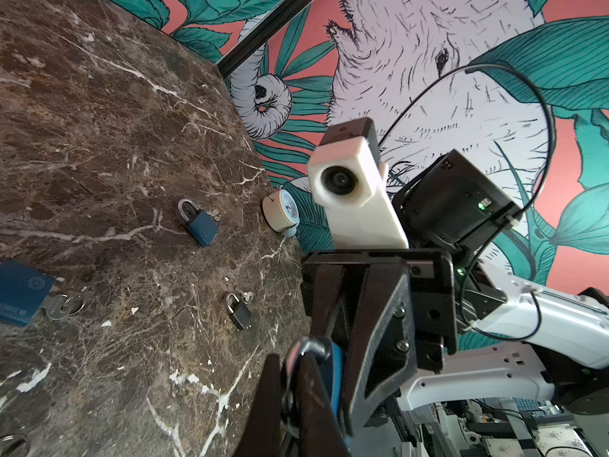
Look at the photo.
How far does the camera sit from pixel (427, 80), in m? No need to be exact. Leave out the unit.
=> 0.61
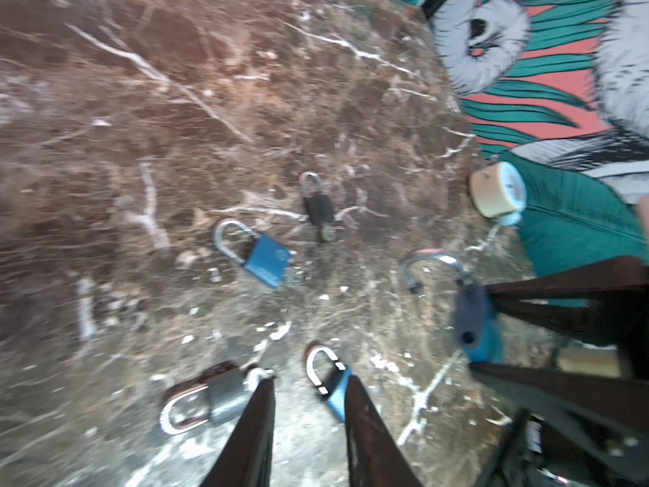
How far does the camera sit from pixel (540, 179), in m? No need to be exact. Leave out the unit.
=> 0.60
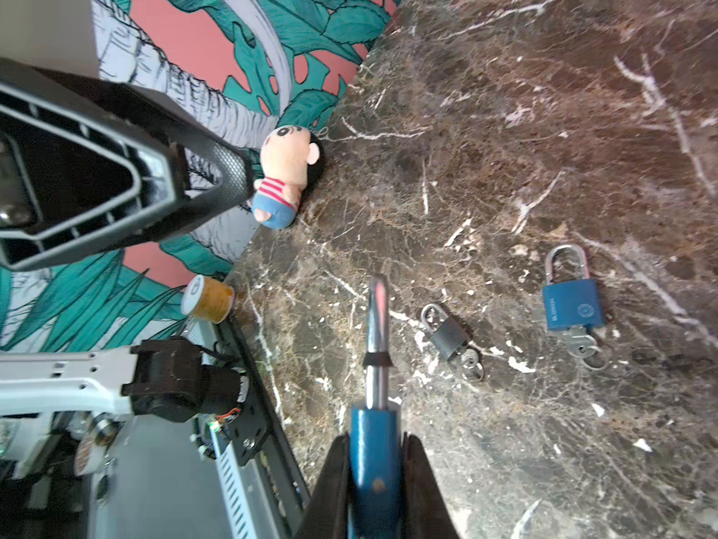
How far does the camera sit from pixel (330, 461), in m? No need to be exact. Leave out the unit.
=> 0.08
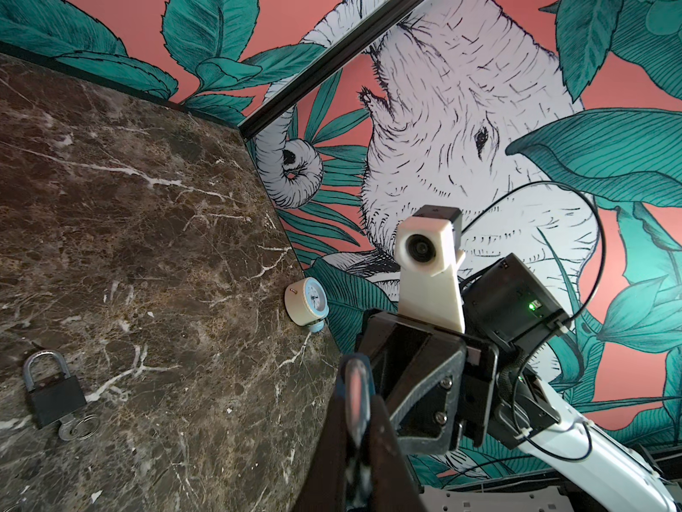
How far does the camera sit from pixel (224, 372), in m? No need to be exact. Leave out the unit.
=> 0.42
